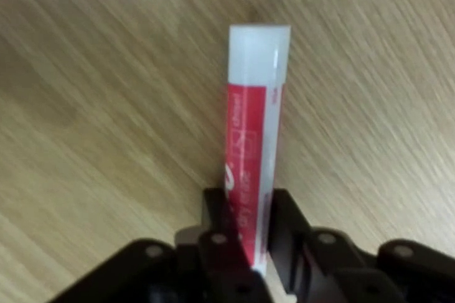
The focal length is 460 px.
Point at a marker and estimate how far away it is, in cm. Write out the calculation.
Location: (259, 41)
Opposite edges: (226, 147), (276, 149)
Size in pixels = sqrt((276 - 226)^2 + (149 - 147)^2) = 50 px
Real size ≈ 1.6 cm
Distance from the camera = focal length * real size / size in pixels = 460 * 1.6 / 50 = 14.7 cm
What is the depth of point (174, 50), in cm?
15.0
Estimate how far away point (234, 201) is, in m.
0.156
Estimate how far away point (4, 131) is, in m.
0.153
